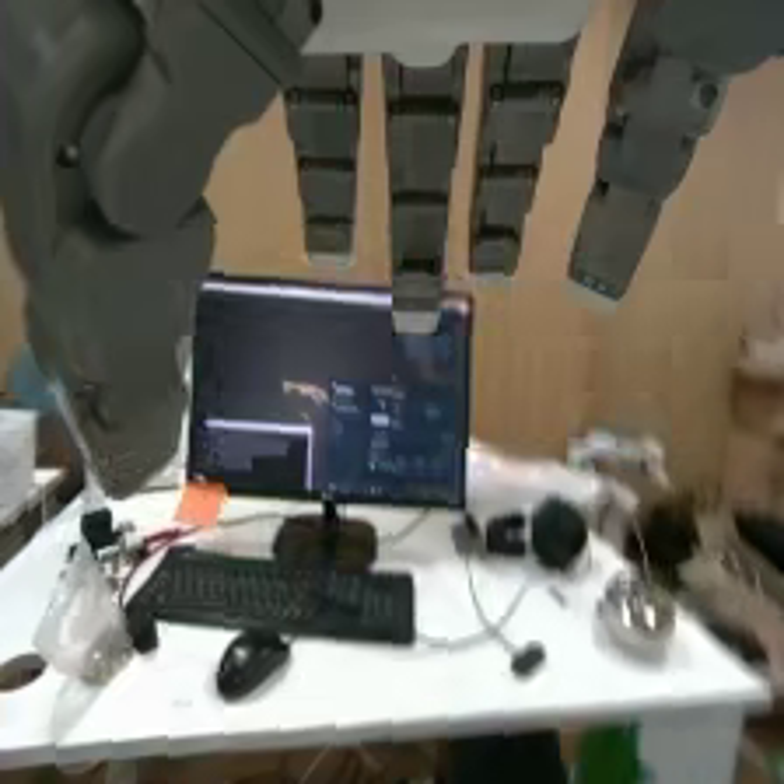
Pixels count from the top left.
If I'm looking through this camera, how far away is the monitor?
94.4 centimetres.

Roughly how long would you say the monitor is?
53.7 centimetres.

